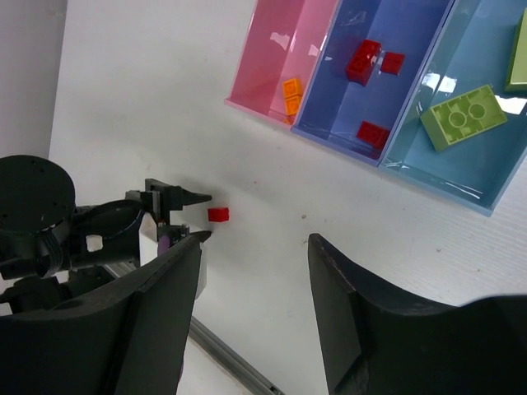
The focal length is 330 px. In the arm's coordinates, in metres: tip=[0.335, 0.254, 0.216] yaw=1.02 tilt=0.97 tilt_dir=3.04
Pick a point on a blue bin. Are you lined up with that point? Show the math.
Blue bin: at (342, 99)
Going straight down, the gripper lands at: (366, 212)
Offset right in the picture ≈ -0.019 m
Offset up in the picture ≈ 0.108 m
Picture right, in the arm's axes = (cos(yaw), sin(yaw)) = (cos(1.02), sin(1.02)) = (0.523, 0.852)
Picture up, in the arm's axes = (-sin(yaw), cos(yaw)) = (-0.852, 0.523)
Move = offset right × picture right + offset up × picture up = -0.019 × (0.523, 0.852) + 0.108 × (-0.852, 0.523) = (-0.102, 0.040) m
New position = tip + move = (0.335, 0.254) + (-0.102, 0.040) = (0.233, 0.294) m
Length of the move = √((-0.102)² + 0.040²) = 0.110 m
Lined up (within 0.02 m)? 0.110 ≥ 0.02, so no
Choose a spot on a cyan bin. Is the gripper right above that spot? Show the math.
Cyan bin: at (444, 169)
Going straight down, the gripper lands at: (366, 212)
Offset right in the picture ≈ 0.065 m
Offset up in the picture ≈ 0.039 m
Picture right, in the arm's axes = (cos(yaw), sin(yaw)) = (cos(1.02), sin(1.02)) = (0.523, 0.852)
Picture up, in the arm's axes = (-sin(yaw), cos(yaw)) = (-0.852, 0.523)
Move = offset right × picture right + offset up × picture up = 0.065 × (0.523, 0.852) + 0.039 × (-0.852, 0.523) = (0.001, 0.076) m
New position = tip + move = (0.335, 0.254) + (0.001, 0.076) = (0.336, 0.330) m
Length of the move = √(0.001² + 0.076²) = 0.076 m
Lined up (within 0.02 m)? 0.076 ≥ 0.02, so no
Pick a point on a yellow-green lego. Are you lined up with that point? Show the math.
Yellow-green lego: at (464, 117)
Going straight down, the gripper lands at: (366, 212)
Offset right in the picture ≈ 0.080 m
Offset up in the picture ≈ 0.076 m
Picture right, in the arm's axes = (cos(yaw), sin(yaw)) = (cos(1.02), sin(1.02)) = (0.523, 0.852)
Picture up, in the arm's axes = (-sin(yaw), cos(yaw)) = (-0.852, 0.523)
Move = offset right × picture right + offset up × picture up = 0.080 × (0.523, 0.852) + 0.076 × (-0.852, 0.523) = (-0.023, 0.108) m
New position = tip + move = (0.335, 0.254) + (-0.023, 0.108) = (0.312, 0.362) m
Length of the move = √((-0.023)² + 0.108²) = 0.110 m
Lined up (within 0.02 m)? 0.110 ≥ 0.02, so no
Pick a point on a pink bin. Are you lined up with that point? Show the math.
Pink bin: at (272, 48)
Going straight down, the gripper lands at: (366, 212)
Offset right in the picture ≈ -0.078 m
Offset up in the picture ≈ 0.157 m
Picture right, in the arm's axes = (cos(yaw), sin(yaw)) = (cos(1.02), sin(1.02)) = (0.523, 0.852)
Picture up, in the arm's axes = (-sin(yaw), cos(yaw)) = (-0.852, 0.523)
Move = offset right × picture right + offset up × picture up = -0.078 × (0.523, 0.852) + 0.157 × (-0.852, 0.523) = (-0.175, 0.016) m
New position = tip + move = (0.335, 0.254) + (-0.175, 0.016) = (0.160, 0.270) m
Length of the move = √((-0.175)² + 0.016²) = 0.176 m
Lined up (within 0.02 m)? 0.176 ≥ 0.02, so no
